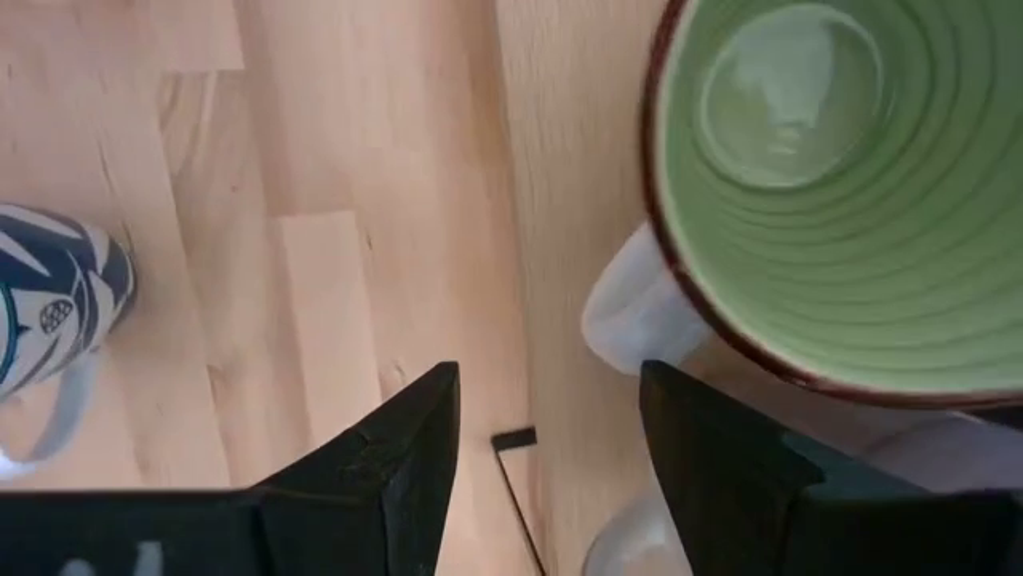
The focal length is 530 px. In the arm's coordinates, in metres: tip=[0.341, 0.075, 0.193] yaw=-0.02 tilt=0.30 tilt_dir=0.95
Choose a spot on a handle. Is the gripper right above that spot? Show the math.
Handle: at (80, 375)
Going straight down, the gripper lands at: (465, 284)
Error right in the image ≈ -0.184 m
Error up in the image ≈ -0.035 m
Image right, in the arm's axes = (cos(yaw), sin(yaw)) = (cos(-0.02), sin(-0.02)) = (1.000, -0.020)
Image up, in the arm's axes = (-sin(yaw), cos(yaw)) = (0.020, 1.000)
Move = error right · image right + error up · image up = -0.184 · (1.000, -0.020) + (-0.035) · (0.020, 1.000) = (-0.185, -0.031) m
Goal = tip + move = (0.341, 0.075) + (-0.185, -0.031) = (0.156, 0.044) m
Distance to move = √((-0.185)² + (-0.031)²) = 0.188 m
Lined up (within 0.02 m)? 0.188 ≥ 0.02, so no
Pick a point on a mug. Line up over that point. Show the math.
Mug: at (66, 264)
Going straight down, the gripper lands at: (465, 284)
Error right in the image ≈ -0.168 m
Error up in the image ≈ 0.018 m
Image right, in the arm's axes = (cos(yaw), sin(yaw)) = (cos(-0.02), sin(-0.02)) = (1.000, -0.020)
Image up, in the arm's axes = (-sin(yaw), cos(yaw)) = (0.020, 1.000)
Move = error right · image right + error up · image up = -0.168 · (1.000, -0.020) + 0.018 · (0.020, 1.000) = (-0.168, 0.021) m
Goal = tip + move = (0.341, 0.075) + (-0.168, 0.021) = (0.173, 0.096) m
Distance to move = √((-0.168)² + 0.021²) = 0.169 m
Lined up already (within 0.02 m)? 0.169 ≥ 0.02, so no
